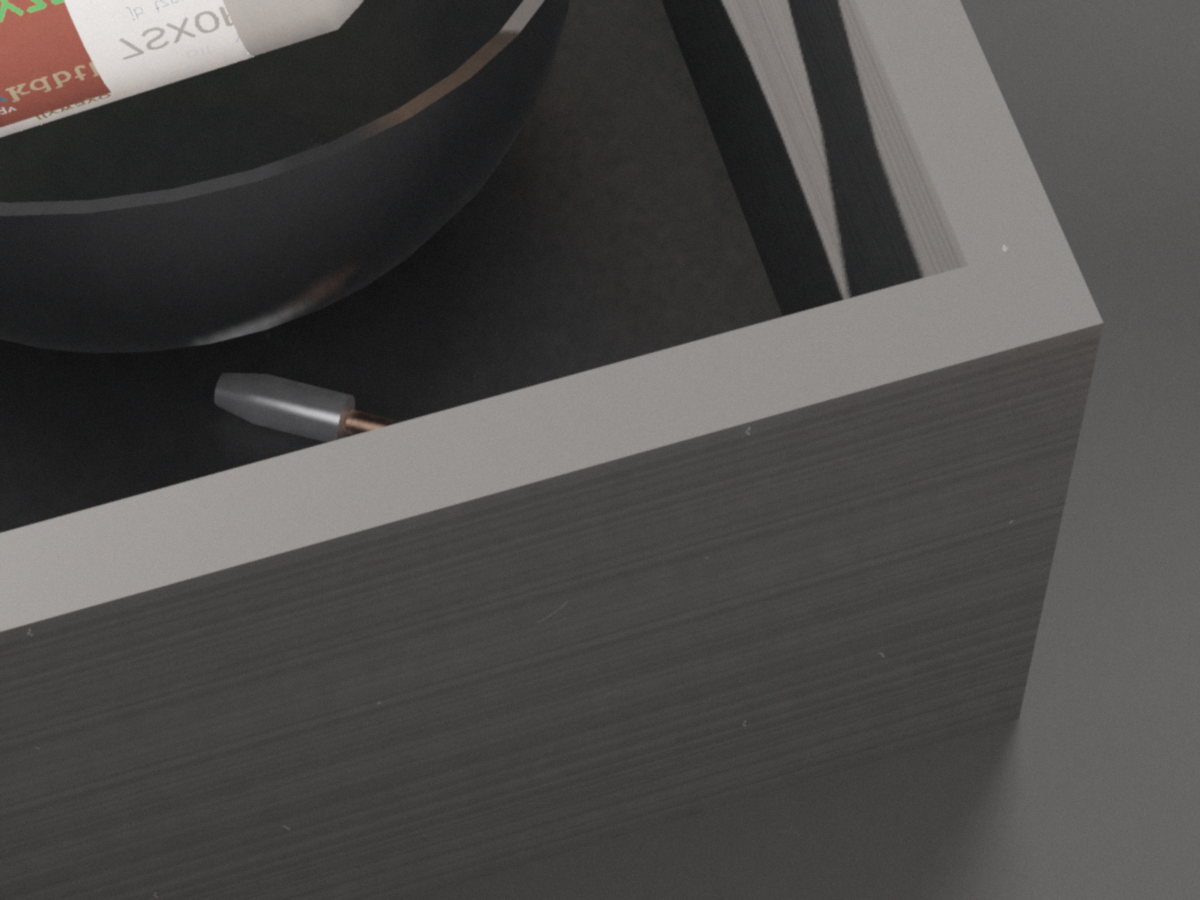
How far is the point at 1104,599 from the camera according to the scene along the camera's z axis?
0.479 m

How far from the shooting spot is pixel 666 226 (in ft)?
1.679

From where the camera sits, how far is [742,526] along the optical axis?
38.3 cm

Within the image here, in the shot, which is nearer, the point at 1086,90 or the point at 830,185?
the point at 830,185

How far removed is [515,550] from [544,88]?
0.173m

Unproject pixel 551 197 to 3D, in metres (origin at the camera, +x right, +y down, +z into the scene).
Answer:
(-0.008, -0.043, 0.516)

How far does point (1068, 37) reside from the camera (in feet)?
1.743

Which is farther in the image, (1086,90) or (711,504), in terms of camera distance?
(1086,90)

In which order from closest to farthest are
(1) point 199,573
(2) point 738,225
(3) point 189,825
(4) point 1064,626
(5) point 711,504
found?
1. (1) point 199,573
2. (5) point 711,504
3. (3) point 189,825
4. (4) point 1064,626
5. (2) point 738,225

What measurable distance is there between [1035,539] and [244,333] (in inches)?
4.94

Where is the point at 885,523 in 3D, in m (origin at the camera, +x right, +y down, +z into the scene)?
(0.037, 0.010, 0.395)

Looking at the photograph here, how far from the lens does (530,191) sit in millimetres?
516

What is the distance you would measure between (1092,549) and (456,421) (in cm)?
15.7

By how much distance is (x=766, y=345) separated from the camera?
0.364 meters

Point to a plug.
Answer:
(294, 407)

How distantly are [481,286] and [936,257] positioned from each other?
0.139 metres

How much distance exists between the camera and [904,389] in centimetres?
36.4

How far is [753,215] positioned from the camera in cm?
50.3
